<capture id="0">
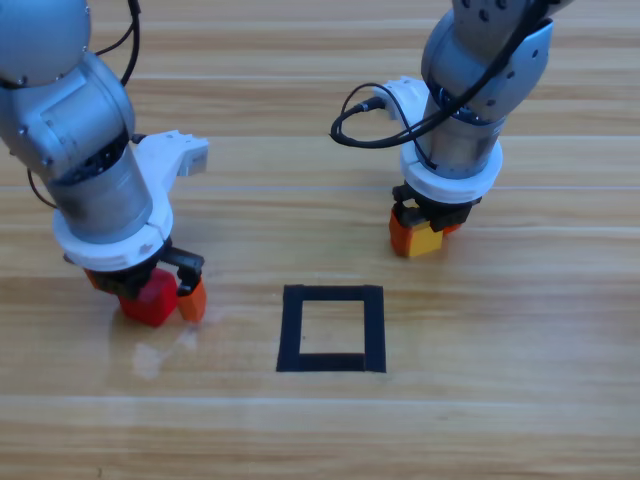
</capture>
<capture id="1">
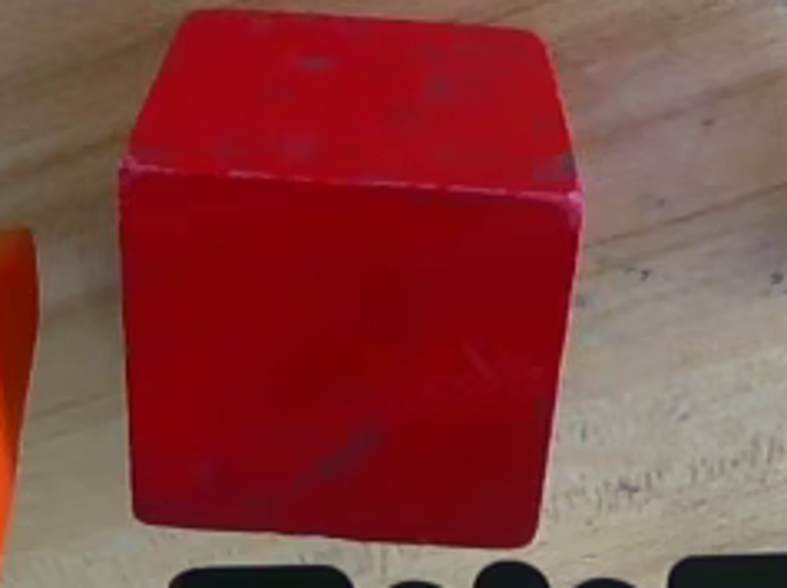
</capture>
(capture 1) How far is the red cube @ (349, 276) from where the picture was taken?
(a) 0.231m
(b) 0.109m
b
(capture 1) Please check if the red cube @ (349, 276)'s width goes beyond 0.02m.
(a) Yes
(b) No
a
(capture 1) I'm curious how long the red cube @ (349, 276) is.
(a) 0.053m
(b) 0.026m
a
